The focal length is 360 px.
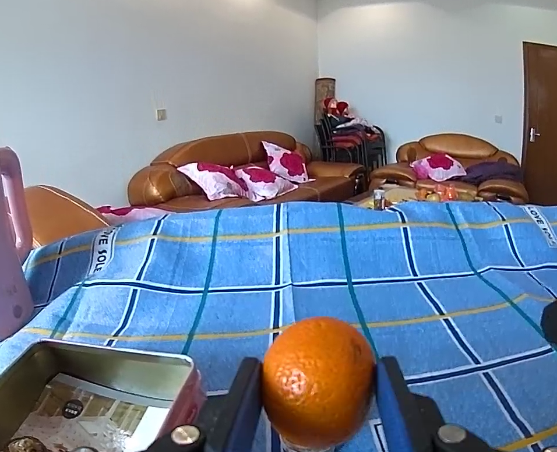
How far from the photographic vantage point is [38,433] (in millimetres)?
181

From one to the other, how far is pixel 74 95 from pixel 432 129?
368.0 centimetres

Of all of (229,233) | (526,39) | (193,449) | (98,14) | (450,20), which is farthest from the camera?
(450,20)

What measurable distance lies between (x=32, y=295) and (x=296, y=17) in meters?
4.48

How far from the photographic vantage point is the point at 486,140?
11.623 ft

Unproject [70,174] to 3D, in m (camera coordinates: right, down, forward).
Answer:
(-1.403, -0.388, 2.096)

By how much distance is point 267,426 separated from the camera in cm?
19.5

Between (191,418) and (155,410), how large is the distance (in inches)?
2.27

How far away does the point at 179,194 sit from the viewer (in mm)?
2352

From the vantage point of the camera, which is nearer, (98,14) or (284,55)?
(98,14)

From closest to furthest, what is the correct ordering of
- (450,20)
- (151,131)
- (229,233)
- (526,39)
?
(229,233) < (151,131) < (526,39) < (450,20)

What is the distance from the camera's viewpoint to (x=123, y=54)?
2.28 meters

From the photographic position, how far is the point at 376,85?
410.4 centimetres

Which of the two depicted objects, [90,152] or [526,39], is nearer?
[90,152]

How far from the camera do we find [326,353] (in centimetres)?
10.4

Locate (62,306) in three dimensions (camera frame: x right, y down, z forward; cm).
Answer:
(-24.4, 7.9, 33.8)

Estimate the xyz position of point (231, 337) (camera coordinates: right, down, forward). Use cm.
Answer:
(-4.2, 9.5, 29.5)

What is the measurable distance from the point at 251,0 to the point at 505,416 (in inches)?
158.99

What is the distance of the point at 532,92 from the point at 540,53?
1.743 ft

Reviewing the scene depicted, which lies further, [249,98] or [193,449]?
[249,98]

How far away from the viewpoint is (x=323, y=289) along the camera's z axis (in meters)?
0.36

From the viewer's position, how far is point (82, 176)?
7.145 feet

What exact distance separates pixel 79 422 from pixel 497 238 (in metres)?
0.50
